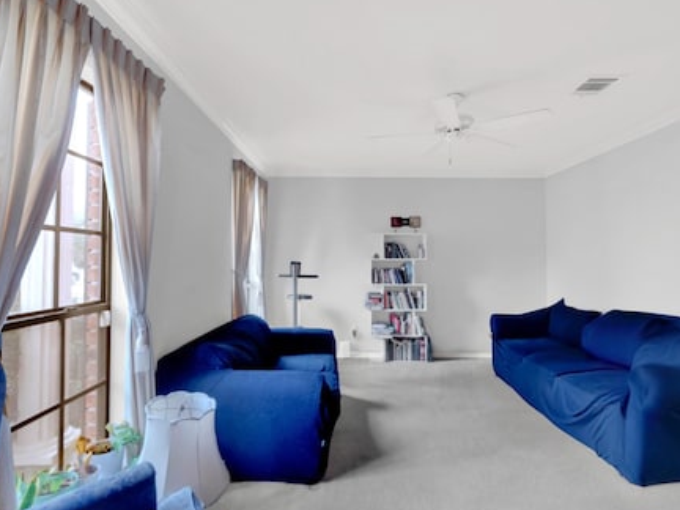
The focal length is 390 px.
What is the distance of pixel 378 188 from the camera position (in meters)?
5.27

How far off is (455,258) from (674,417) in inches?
131

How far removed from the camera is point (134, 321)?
2040 mm

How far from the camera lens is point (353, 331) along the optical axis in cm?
516

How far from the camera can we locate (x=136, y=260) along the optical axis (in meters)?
2.02

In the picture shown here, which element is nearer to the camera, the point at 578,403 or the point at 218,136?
the point at 578,403

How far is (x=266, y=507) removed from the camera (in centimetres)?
192

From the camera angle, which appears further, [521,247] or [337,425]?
[521,247]

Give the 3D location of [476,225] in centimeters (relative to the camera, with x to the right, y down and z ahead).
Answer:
(188, -39, 523)

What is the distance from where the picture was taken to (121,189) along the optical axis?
1939 millimetres

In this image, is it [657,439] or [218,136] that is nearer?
[657,439]

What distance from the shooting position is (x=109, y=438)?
6.42ft

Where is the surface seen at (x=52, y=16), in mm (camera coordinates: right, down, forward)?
(-1059, -881, 1521)

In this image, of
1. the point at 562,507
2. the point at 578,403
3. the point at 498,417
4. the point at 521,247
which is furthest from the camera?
the point at 521,247

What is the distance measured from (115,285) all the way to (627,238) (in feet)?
14.1

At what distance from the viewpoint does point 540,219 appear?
521cm

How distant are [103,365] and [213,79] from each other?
1.92 meters

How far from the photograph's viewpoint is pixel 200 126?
302 cm

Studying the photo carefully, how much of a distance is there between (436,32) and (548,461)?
264 centimetres

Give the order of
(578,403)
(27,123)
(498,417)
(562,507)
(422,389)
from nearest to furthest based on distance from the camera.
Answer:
(27,123)
(562,507)
(578,403)
(498,417)
(422,389)

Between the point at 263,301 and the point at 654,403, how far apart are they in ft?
12.6

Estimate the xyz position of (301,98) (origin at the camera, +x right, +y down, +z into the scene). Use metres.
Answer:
(-0.28, -1.18, 2.98)

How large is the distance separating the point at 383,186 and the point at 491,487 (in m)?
3.89
